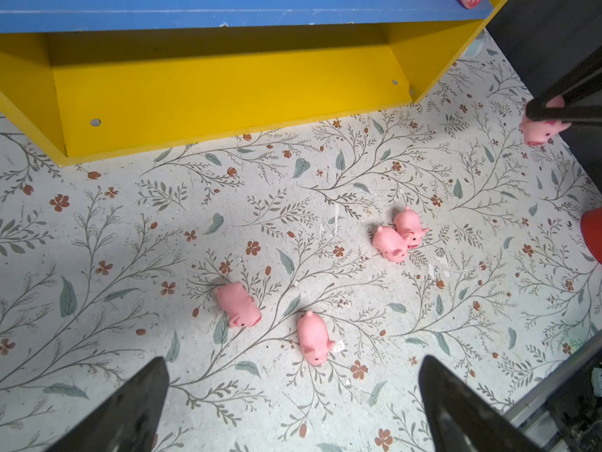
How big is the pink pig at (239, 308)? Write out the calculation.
Real span ≈ 4.2 cm
Opposite edges: (228, 284), (248, 326)
Apparent span = √((248 − 228)² + (326 − 284)²) = 47 px
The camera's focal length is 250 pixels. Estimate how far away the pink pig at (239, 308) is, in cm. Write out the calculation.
Distance = focal length × real span ÷ apparent span = 250 × 4.2 ÷ 47 = 22.3 cm
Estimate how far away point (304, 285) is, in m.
0.288
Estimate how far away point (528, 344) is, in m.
0.335
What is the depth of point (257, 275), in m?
0.279
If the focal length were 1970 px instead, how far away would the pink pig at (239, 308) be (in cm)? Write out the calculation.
Distance = focal length × real span ÷ apparent span = 1970 × 4.2 ÷ 47 = 176.0 cm
